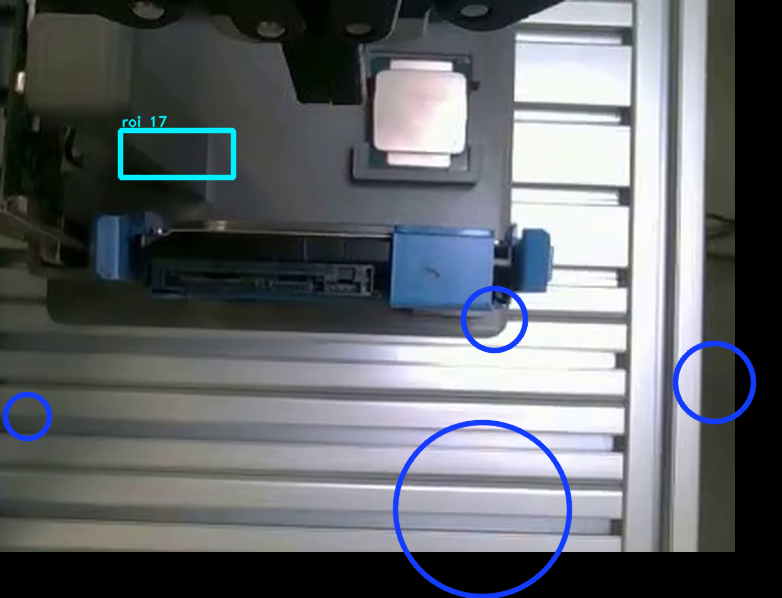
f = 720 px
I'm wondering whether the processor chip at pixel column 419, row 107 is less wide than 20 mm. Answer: No.
